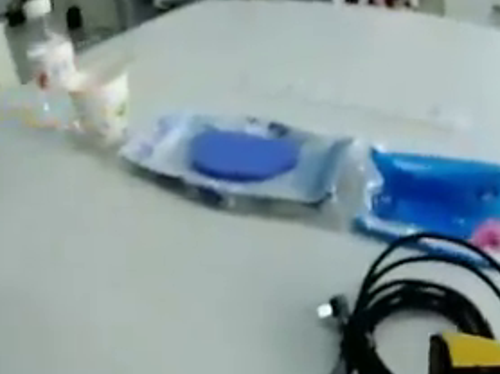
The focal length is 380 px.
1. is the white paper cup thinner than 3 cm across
no
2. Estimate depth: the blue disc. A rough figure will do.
35 cm
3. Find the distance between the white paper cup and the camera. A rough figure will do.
37 cm
